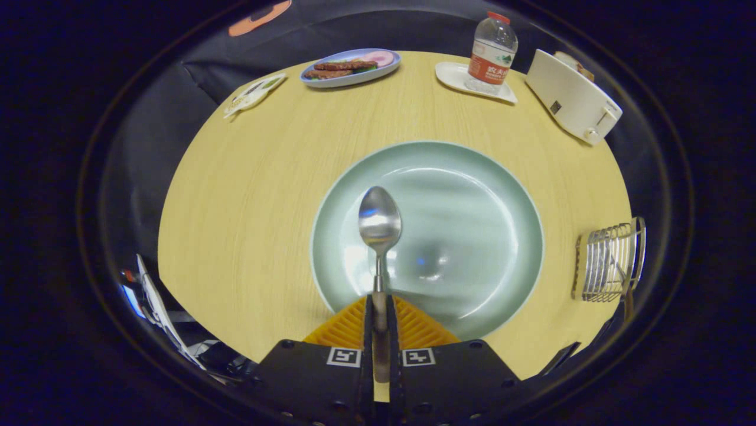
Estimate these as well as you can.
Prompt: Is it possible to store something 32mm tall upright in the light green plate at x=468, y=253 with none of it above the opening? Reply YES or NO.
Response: NO

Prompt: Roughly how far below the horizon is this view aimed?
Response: about 73°

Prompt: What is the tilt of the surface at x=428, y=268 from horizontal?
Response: about 0°

